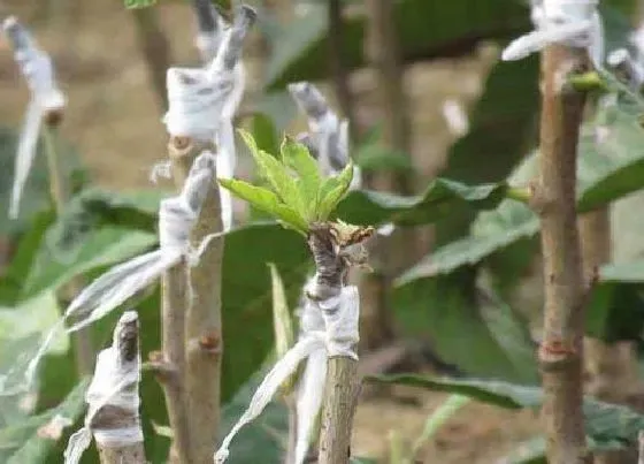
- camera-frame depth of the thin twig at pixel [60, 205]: 107.9 centimetres
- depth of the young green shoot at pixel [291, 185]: 73.5 centimetres
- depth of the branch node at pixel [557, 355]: 89.0 centimetres
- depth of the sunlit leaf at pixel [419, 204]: 94.1 centimetres
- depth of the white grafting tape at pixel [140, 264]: 81.5 centimetres
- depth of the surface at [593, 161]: 105.2 centimetres
